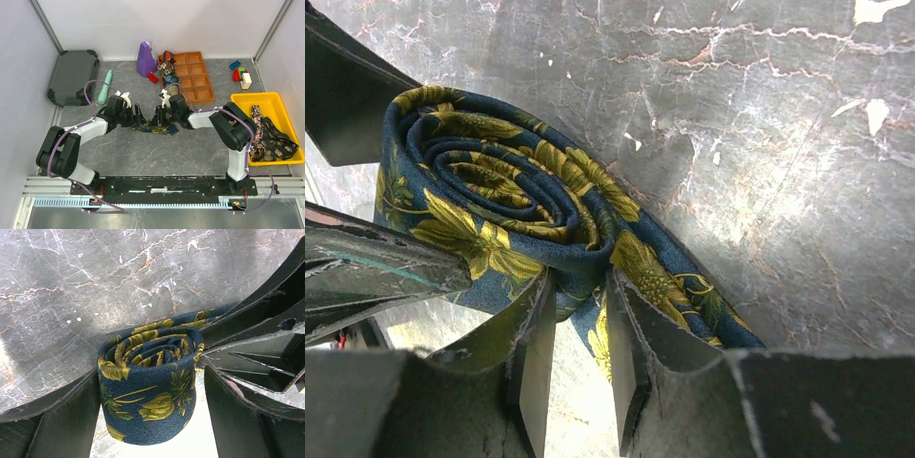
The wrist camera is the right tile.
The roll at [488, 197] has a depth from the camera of 5.3in.
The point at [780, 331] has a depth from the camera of 4.9in.
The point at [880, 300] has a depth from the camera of 4.2in.
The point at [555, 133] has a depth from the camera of 6.4in.
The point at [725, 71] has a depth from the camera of 5.0in.
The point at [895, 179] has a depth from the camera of 4.0in.
